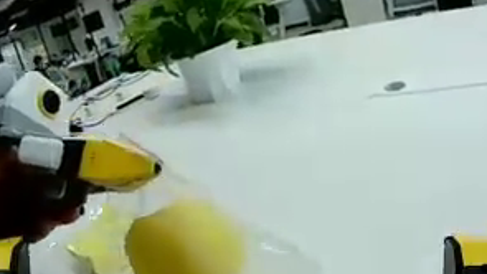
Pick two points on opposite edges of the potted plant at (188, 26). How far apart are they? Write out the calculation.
Actual size ≈ 25.7 cm
Edges: (141, 3), (235, 50)
Size in pixels = √((235 − 141)² + (50 − 3)²) = 105 px
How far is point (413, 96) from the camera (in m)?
0.525
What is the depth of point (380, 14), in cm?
296.4
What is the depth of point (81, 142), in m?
0.220
